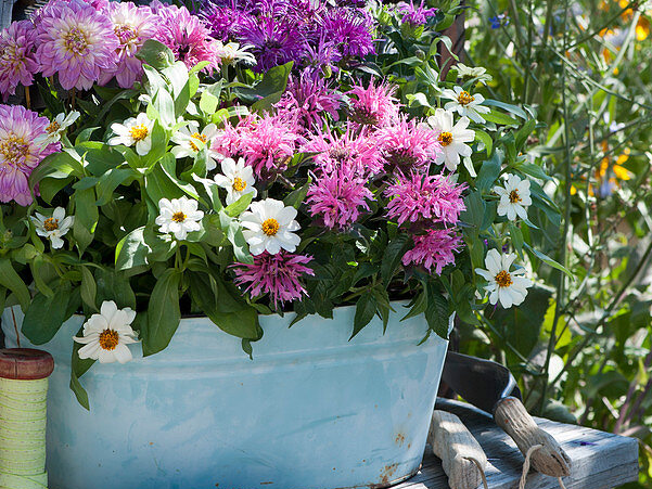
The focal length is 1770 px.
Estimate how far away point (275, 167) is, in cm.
157.0
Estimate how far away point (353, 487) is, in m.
1.711
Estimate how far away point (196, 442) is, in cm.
162.8
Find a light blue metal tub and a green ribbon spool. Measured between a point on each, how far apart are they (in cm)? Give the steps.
Light blue metal tub: at (246, 412), depth ≈ 163.2 cm
Green ribbon spool: at (22, 455), depth ≈ 157.4 cm
Gap across the image ≈ 20.4 cm
Depth gap = 163.2 − 157.4 = 5.8 cm
Distance = √(gap across the image² + depth gap²) = √(20.4² + 5.8²) = 21.2 cm
